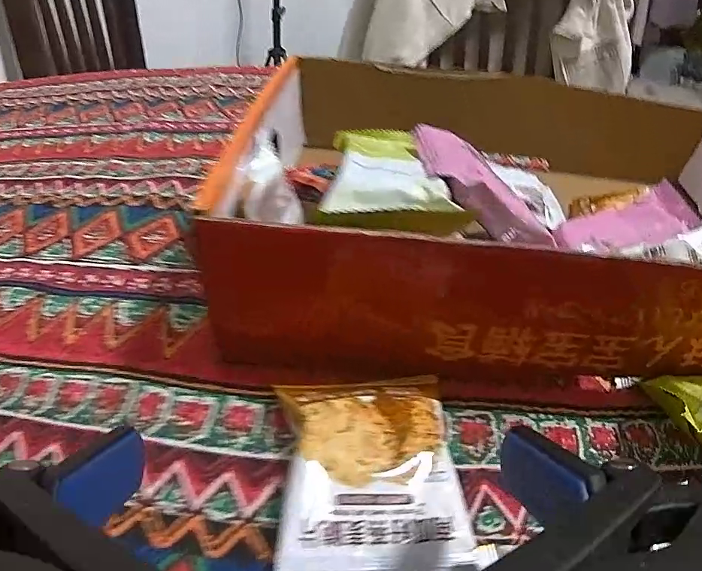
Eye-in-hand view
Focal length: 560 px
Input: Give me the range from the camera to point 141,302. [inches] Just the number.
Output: 10.1
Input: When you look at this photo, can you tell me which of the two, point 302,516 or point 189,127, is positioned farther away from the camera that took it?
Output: point 189,127
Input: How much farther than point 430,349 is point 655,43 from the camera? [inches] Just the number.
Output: 108.4
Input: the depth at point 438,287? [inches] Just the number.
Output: 7.6
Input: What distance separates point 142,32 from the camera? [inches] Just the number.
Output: 42.7
